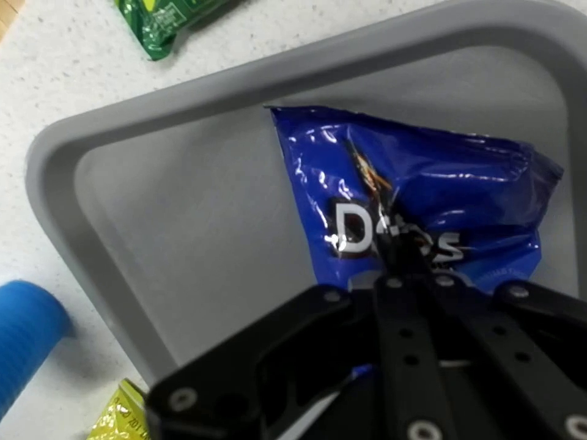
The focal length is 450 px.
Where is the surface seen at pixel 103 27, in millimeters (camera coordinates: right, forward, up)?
(-91, 217, 92)

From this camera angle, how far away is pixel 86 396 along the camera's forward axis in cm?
40.0

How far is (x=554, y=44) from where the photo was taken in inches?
6.14

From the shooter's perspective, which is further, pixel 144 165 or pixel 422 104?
pixel 144 165

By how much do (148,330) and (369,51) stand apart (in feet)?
0.796

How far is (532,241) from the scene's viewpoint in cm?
15.8

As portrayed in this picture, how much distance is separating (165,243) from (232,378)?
0.198 meters

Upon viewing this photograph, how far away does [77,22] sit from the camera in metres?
0.219

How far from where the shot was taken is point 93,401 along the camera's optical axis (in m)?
0.401

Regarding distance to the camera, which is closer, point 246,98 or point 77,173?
point 246,98

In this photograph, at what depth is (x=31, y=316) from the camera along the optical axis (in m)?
0.319

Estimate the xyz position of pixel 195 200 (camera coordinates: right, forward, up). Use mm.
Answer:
(-55, 254, 11)

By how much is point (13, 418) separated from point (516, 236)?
0.505 meters

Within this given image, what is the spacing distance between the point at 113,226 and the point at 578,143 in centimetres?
25.3

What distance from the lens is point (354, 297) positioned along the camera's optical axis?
0.125 m

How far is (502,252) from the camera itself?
158 mm

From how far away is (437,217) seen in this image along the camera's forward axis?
0.153 meters

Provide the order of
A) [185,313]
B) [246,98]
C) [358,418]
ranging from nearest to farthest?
1. [358,418]
2. [246,98]
3. [185,313]

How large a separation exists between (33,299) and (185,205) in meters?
0.155

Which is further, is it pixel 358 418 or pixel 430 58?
pixel 430 58

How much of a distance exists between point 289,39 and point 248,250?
0.120 m

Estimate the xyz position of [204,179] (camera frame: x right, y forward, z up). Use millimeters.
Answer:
(-48, 245, 22)

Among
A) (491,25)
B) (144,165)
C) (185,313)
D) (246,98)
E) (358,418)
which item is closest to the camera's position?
(358,418)
